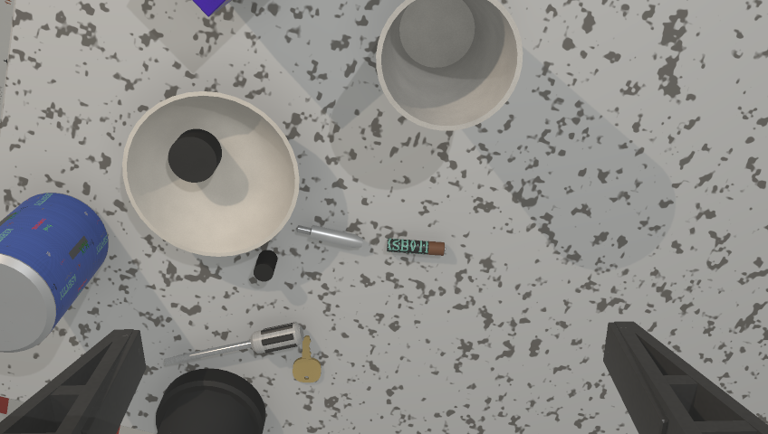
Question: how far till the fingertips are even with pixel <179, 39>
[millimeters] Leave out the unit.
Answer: 405

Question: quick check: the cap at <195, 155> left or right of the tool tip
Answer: left

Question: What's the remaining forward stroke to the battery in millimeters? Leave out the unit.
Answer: 390

